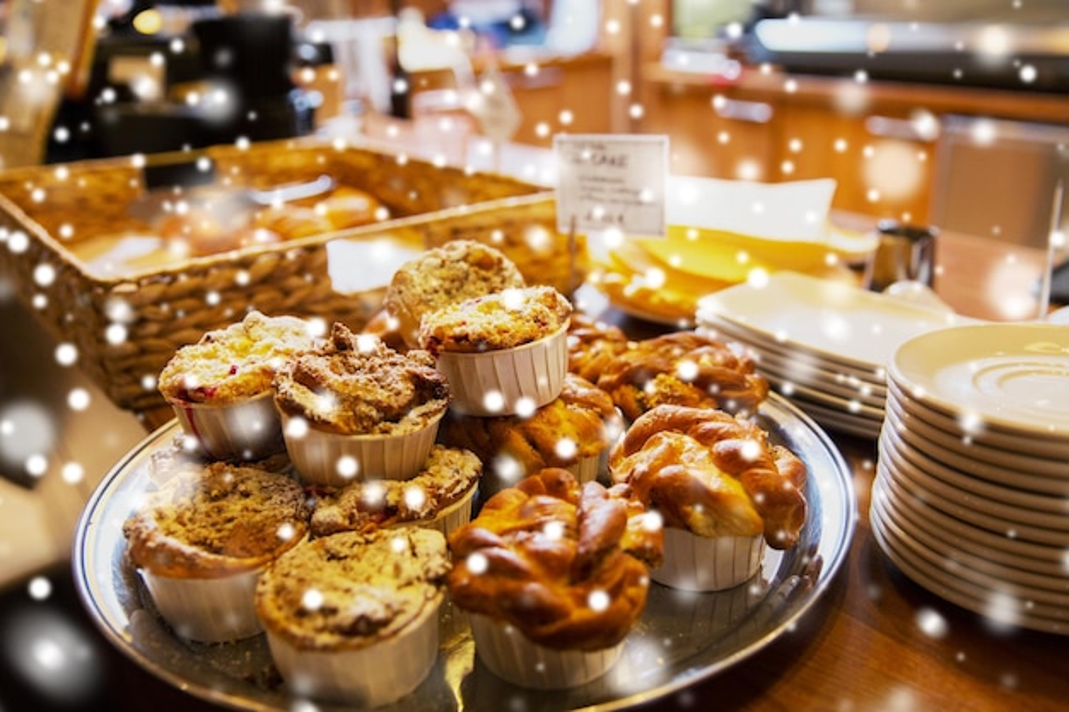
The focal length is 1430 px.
**Question:** Before I do anything, I need to know how wide the price sign card @ column 612, row 183 is.
**Answer:** 6.9 cm

**Question:** Before I do anything, I need to know how wide the muffin @ column 552, row 577 is.
**Answer:** 9.1 cm

**Question:** I'd like the real length of the white plate @ column 825, row 316, please.
**Answer:** 16.2 cm

